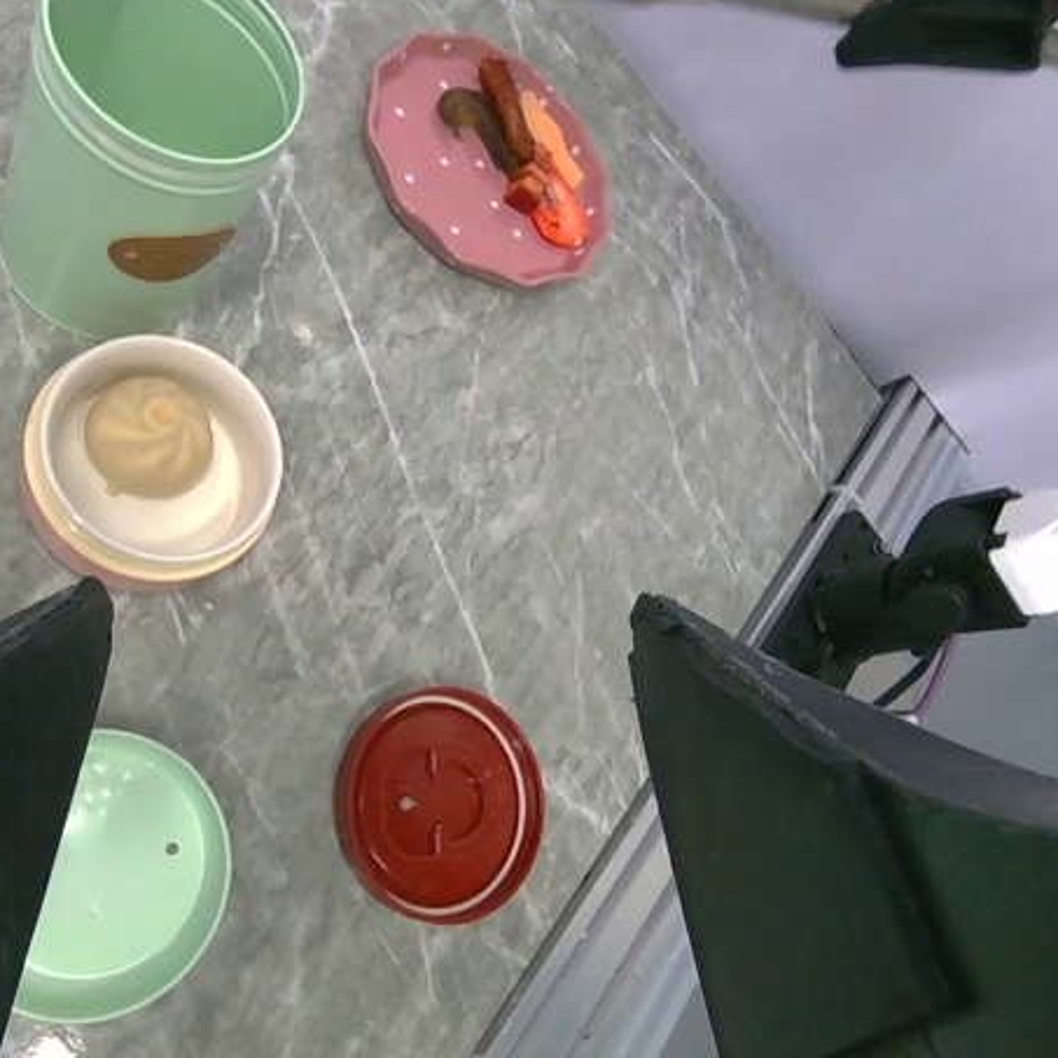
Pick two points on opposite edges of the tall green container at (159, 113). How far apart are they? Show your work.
Actual span ≈ 10.4 cm
Edges: (20, 116), (274, 165)
Span in the image = √((274 − 20)² + (165 − 116)²) = 259 px
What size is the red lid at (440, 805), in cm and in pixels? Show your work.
Actual span ≈ 11.7 cm
Edges: (440, 687), (440, 923)
Span in the image = 923 − 687 = 236 px
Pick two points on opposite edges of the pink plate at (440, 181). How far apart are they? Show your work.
Actual span ≈ 19.4 cm
Edges: (383, 60), (587, 265)
Span in the image = √((587 − 383)² + (265 − 60)²) = 289 px
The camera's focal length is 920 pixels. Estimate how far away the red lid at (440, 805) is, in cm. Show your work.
Depth = focal length × actual span ÷ span in the image = 920 × 11.7 ÷ 236 = 45.6 cm
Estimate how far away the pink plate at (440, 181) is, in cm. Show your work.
Depth = focal length × actual span ÷ span in the image = 920 × 19.4 ÷ 289 = 61.8 cm
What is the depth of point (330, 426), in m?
0.520
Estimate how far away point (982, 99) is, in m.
0.668
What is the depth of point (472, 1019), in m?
0.458
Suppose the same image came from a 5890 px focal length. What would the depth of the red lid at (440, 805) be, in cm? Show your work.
Depth = focal length × actual span ÷ span in the image = 5890 × 11.7 ÷ 236 = 292.0 cm
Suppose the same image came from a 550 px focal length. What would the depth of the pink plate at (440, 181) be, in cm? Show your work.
Depth = focal length × actual span ÷ span in the image = 550 × 19.4 ÷ 289 = 36.9 cm
